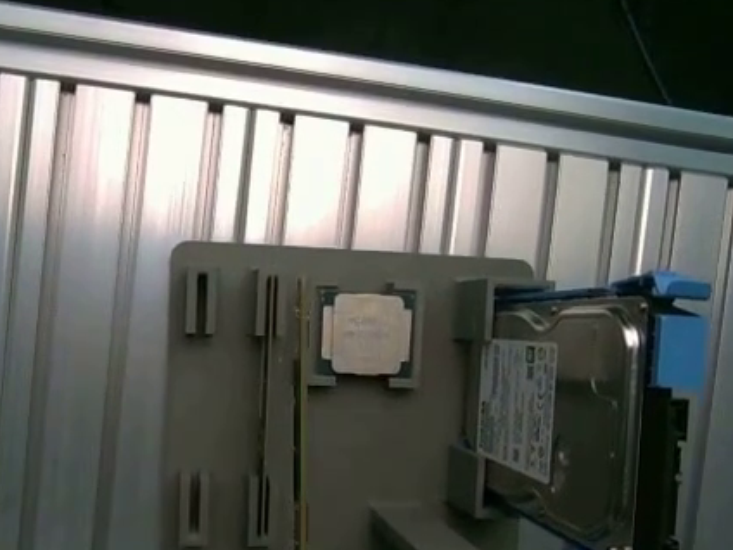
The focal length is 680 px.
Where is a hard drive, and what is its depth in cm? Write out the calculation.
Position in the image: (581, 412)
Endpoints: (571, 539), (594, 296)
Apparent size = sqrt((594 - 571)^2 + (539 - 296)^2) = 244 px
Real size: about 10.0 cm
Distance from the camera = focal length * real size / apparent size = 680 * 10.0 / 244 = 27.9 cm
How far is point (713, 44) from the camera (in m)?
1.288
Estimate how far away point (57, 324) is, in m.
0.364
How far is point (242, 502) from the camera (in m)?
0.372
